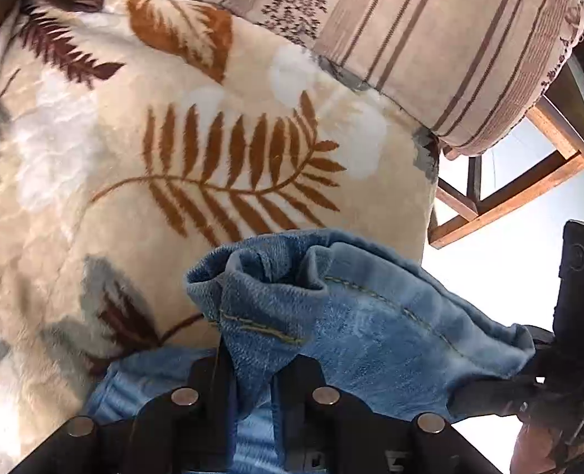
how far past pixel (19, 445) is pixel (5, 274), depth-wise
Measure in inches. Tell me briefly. My estimate is 1.4in.
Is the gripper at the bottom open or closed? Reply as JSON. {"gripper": "closed"}
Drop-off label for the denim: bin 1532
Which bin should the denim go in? The denim should go in bin 1532.
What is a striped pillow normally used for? Resting or leaning on
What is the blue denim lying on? The blue denim is on a cream fabric with a brown leaf print.
